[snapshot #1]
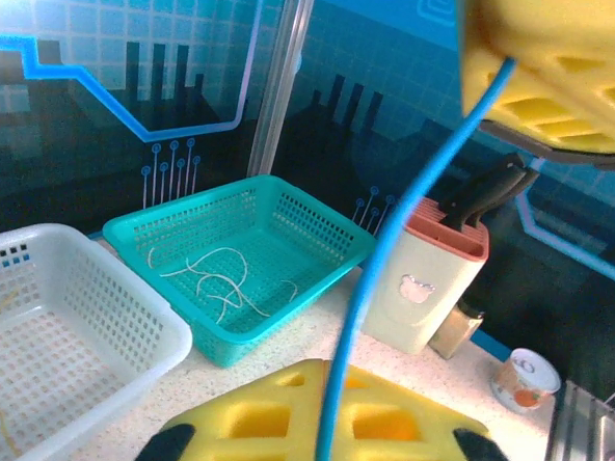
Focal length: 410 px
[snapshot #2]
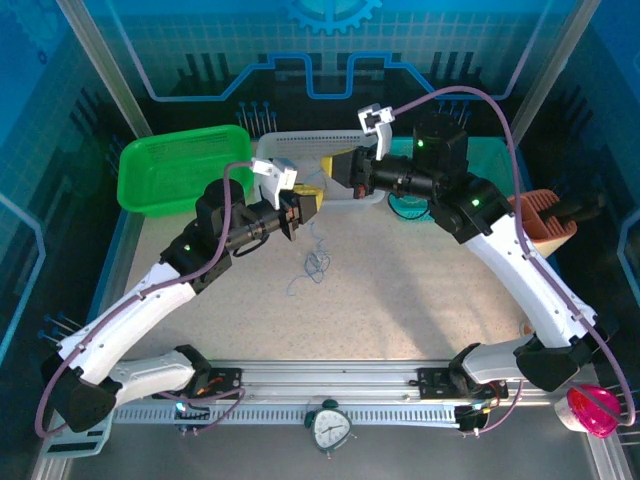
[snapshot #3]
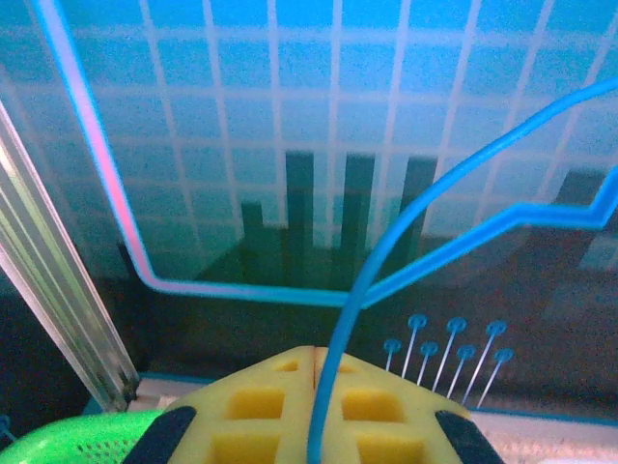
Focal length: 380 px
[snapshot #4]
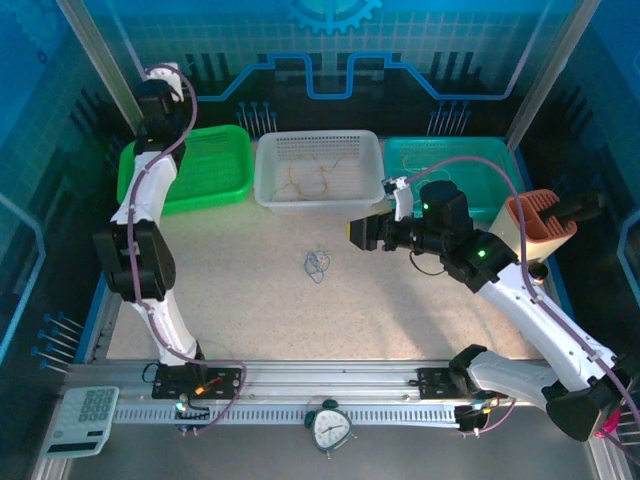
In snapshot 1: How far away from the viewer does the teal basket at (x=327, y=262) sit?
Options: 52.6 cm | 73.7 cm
73.7 cm
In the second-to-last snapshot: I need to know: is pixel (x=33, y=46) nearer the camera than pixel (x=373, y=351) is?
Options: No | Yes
Yes
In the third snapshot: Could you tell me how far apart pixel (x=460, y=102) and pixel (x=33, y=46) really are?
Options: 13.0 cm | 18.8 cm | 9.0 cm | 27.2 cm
27.2 cm
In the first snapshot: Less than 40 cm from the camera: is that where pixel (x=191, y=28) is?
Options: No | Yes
No
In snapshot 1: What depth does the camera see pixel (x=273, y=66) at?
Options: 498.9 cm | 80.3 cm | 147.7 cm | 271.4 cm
80.3 cm
